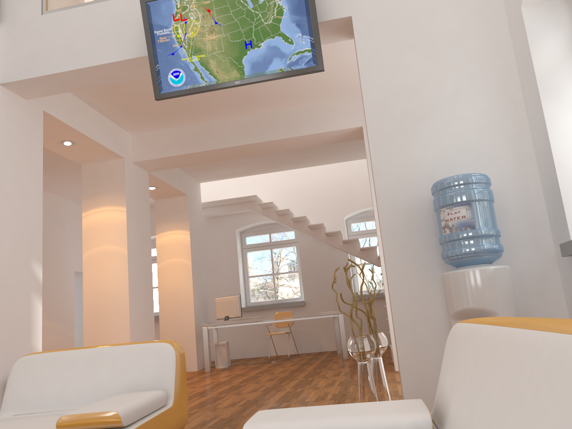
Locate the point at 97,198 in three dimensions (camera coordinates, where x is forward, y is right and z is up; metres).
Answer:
(6.56, -2.50, 0.22)

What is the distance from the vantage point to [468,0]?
3.76 metres

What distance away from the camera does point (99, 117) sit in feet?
19.9

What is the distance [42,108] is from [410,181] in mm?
3736

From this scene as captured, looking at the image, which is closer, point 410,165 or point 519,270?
point 519,270

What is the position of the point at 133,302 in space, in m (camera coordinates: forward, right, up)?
(6.31, -1.95, -1.12)

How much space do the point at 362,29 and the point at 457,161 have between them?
1277 millimetres

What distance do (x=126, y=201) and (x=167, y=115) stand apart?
1250mm

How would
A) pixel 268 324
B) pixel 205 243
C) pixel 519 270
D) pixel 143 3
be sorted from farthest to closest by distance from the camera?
pixel 205 243
pixel 268 324
pixel 143 3
pixel 519 270

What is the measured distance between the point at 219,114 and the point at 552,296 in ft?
14.9

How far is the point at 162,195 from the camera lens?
8.63 m

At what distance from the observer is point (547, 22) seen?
3.31m

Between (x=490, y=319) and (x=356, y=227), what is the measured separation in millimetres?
10924

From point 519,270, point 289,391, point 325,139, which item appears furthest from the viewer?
point 325,139

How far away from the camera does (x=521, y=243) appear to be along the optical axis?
3.37m

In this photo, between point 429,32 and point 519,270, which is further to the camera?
point 429,32

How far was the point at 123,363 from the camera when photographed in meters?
2.56

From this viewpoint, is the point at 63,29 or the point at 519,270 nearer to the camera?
the point at 519,270

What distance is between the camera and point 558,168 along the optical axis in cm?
313

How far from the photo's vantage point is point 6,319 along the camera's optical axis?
4.15 metres

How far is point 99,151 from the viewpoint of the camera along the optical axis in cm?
626

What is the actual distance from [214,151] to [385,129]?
3.45 metres

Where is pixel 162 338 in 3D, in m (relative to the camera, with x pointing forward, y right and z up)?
(8.35, -2.08, -2.10)
